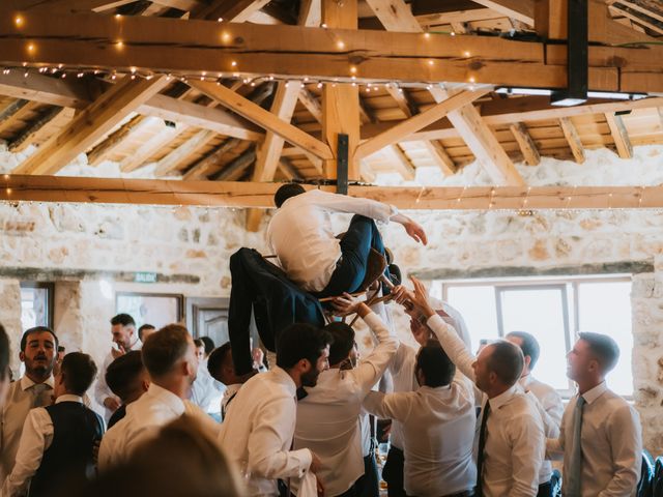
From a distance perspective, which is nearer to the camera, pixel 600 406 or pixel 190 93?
pixel 600 406

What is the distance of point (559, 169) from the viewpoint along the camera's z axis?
9273mm

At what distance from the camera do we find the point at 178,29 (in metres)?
4.40

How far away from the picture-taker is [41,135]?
27.2 feet

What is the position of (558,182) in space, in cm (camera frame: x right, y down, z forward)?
(255, -74, 927)

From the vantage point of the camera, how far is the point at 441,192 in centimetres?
764

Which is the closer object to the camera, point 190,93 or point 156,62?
point 156,62

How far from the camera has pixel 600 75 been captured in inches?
187

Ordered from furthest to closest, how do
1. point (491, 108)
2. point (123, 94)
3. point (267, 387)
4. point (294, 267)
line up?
point (491, 108) > point (123, 94) > point (294, 267) > point (267, 387)

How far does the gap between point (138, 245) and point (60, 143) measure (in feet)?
6.75

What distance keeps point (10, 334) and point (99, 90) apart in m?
2.48

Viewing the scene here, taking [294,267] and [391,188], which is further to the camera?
[391,188]

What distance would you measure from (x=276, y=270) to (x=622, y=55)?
248 cm

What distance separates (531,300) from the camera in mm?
9422

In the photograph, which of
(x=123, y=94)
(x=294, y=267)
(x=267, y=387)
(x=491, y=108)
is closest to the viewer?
(x=267, y=387)

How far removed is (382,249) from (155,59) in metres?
1.57

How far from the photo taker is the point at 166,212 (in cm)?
981

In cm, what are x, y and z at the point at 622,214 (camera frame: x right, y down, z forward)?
(312, -36, 886)

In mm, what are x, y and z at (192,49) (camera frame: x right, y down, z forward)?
(-743, -1064, 4406)

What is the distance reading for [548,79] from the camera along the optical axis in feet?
15.4

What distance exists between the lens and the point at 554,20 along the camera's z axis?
15.6 ft

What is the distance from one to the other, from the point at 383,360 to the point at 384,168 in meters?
6.82

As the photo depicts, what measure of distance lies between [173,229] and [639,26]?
5.55m
